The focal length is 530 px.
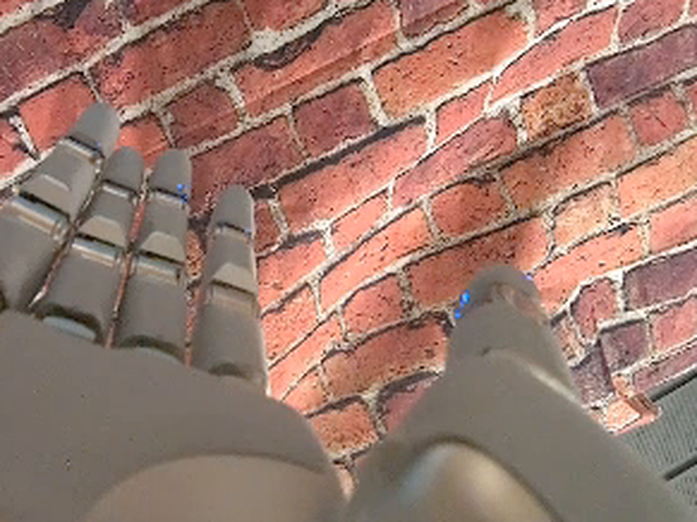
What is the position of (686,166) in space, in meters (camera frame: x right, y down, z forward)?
(0.432, -0.122, 0.873)

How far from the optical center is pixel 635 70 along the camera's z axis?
0.820 meters

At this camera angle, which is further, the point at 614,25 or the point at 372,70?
the point at 614,25

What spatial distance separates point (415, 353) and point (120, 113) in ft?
1.615

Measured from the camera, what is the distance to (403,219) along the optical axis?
0.766 metres

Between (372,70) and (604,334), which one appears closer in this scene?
(372,70)

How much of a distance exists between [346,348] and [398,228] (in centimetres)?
17.3

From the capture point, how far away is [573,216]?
0.808 meters

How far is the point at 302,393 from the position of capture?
2.592 ft

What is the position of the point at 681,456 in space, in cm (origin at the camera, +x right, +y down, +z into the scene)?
(82.2, 46.6, 172.7)

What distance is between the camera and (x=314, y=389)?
0.794m

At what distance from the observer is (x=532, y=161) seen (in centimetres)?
78.4

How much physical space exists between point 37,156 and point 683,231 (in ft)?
2.865

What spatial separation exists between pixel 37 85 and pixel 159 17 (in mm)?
157

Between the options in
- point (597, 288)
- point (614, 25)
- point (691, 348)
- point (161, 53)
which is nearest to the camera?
point (161, 53)

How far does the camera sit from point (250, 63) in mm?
591

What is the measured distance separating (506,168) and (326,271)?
0.270 meters

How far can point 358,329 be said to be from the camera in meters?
0.789

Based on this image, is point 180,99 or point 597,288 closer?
point 180,99

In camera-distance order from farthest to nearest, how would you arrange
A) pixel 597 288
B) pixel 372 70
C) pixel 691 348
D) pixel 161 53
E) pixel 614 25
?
pixel 691 348 → pixel 597 288 → pixel 614 25 → pixel 372 70 → pixel 161 53

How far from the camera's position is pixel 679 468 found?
1.717 metres

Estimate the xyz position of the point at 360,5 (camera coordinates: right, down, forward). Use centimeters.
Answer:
(0.9, -26.5, 61.2)

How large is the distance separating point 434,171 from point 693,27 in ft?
1.213
